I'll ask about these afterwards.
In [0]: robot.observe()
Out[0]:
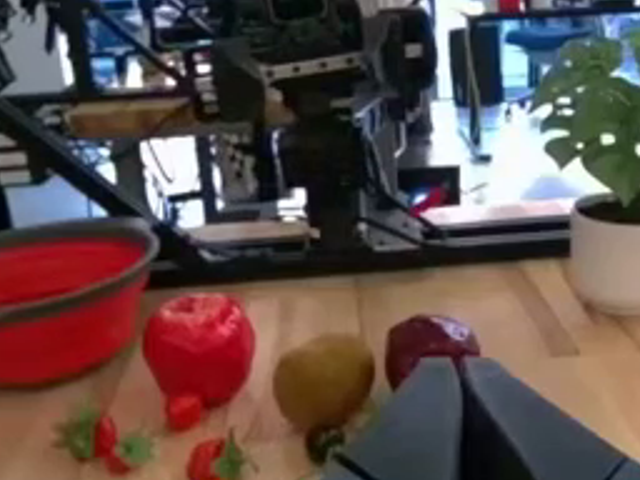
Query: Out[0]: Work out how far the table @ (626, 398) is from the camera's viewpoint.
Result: 21.3in
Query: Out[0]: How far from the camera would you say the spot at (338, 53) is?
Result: 24.0in
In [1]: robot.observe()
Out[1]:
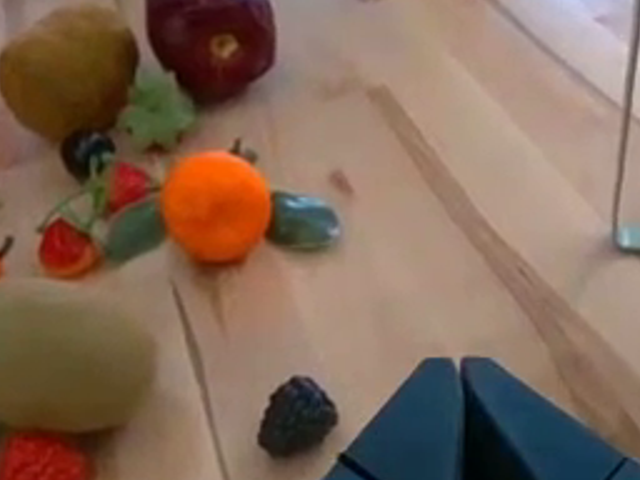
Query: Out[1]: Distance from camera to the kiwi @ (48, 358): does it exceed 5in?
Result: yes
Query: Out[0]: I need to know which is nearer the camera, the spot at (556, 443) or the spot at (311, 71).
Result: the spot at (556, 443)
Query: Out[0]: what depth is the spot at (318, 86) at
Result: 24.2in
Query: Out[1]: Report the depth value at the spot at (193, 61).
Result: 16.2in
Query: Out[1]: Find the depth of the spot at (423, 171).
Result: 14.6in
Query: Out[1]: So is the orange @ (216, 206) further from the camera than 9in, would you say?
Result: yes
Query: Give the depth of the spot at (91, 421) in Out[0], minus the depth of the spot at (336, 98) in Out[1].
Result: 4.0in
